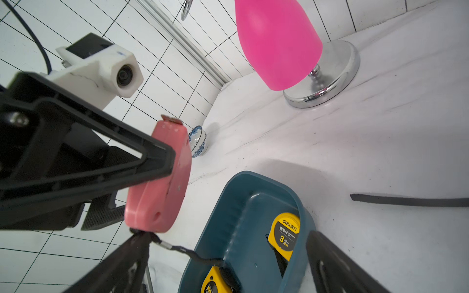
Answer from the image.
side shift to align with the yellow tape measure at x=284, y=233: 3.2 inches to the right.
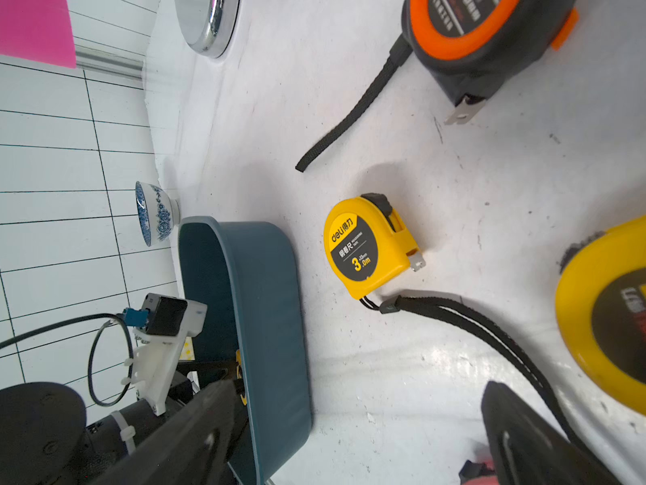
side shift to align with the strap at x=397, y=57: 0.8 inches to the right.
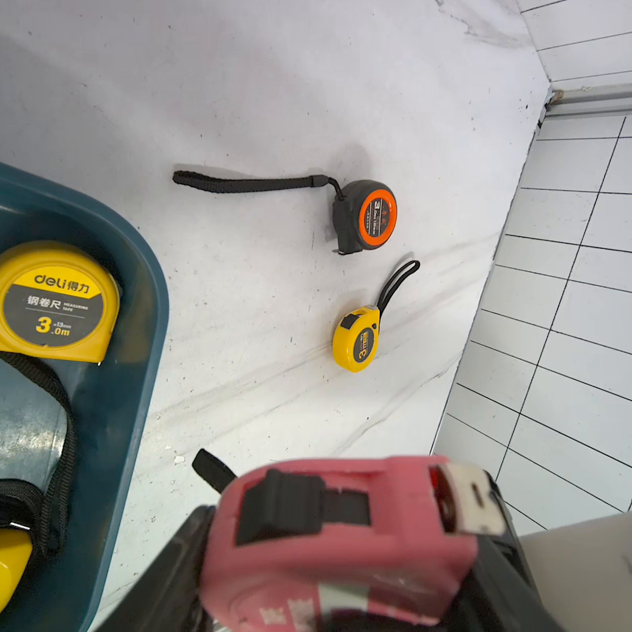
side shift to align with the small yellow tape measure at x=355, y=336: 1.6 inches to the right.
